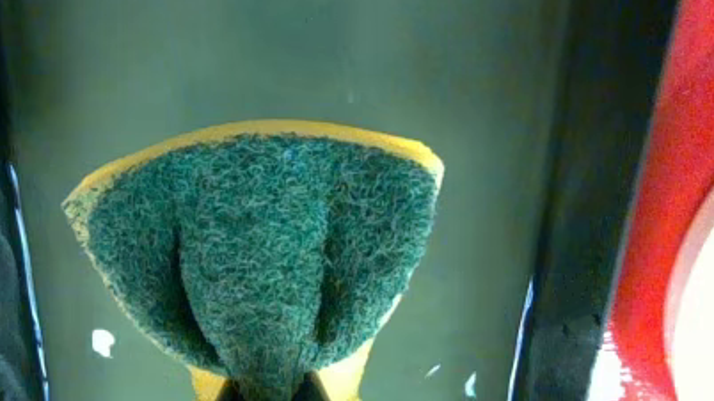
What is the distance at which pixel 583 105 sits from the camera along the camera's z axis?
0.181 metres

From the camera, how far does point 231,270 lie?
0.094 meters

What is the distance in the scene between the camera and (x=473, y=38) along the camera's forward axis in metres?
0.181

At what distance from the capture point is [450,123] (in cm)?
18.9

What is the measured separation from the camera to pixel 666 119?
0.652 ft

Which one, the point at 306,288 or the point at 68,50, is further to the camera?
the point at 68,50

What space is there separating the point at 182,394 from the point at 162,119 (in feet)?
0.345

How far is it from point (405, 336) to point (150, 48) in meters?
0.132

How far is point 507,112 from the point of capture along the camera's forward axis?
19.0 cm

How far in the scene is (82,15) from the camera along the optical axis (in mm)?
164

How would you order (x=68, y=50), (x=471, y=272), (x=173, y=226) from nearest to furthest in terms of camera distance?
(x=173, y=226) < (x=68, y=50) < (x=471, y=272)

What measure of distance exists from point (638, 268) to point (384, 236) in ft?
0.495

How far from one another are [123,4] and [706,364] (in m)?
0.239

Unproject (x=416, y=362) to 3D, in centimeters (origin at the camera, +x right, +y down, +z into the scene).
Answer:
(2.1, 6.0, 21.7)

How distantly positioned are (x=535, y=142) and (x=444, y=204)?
0.035 m

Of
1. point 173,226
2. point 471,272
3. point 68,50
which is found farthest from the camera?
point 471,272

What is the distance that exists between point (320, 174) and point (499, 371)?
0.155 meters

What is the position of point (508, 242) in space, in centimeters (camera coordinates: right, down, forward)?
(5.1, 1.4, 20.5)

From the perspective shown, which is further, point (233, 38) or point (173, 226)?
point (233, 38)

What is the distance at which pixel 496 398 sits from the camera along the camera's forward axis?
22.5cm

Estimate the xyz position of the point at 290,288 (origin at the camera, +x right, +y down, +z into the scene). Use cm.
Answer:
(-1.1, 1.5, 9.5)

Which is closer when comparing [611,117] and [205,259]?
[205,259]

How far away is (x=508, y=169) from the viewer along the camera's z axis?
196 mm
